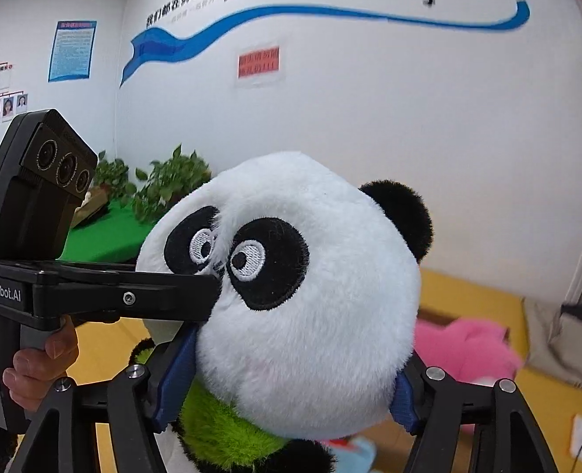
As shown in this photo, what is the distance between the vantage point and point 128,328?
1.664ft

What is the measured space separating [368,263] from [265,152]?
1.083 metres

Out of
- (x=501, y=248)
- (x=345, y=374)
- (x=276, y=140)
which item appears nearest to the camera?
(x=345, y=374)

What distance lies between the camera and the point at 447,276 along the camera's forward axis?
0.804 m

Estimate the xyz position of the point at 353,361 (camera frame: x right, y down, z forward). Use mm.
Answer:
(20, 40, 79)

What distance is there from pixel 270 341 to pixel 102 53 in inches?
102.89

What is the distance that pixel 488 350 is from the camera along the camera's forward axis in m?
0.315

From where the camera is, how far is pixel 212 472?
0.284 feet

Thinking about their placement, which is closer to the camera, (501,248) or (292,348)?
(292,348)

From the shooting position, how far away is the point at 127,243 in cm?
96.5

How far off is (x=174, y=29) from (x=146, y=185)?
3.346 feet

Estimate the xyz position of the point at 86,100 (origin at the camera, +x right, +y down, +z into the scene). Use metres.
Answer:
(-1.647, -1.131, 1.514)

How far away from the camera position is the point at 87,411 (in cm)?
5.3

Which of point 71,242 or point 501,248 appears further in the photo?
point 71,242

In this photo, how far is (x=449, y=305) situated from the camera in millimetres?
648

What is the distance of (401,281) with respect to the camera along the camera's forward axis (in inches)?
3.59

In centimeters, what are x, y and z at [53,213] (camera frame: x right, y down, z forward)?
(-15.1, -1.7, 12.3)

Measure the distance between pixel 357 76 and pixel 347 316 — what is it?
3.134 feet

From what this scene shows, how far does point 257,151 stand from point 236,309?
3.640ft

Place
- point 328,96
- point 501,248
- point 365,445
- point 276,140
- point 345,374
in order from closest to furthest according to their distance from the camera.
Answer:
1. point 345,374
2. point 365,445
3. point 501,248
4. point 328,96
5. point 276,140

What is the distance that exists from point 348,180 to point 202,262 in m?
0.896

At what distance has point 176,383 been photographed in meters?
0.075

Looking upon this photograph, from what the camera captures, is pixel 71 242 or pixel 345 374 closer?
pixel 345 374
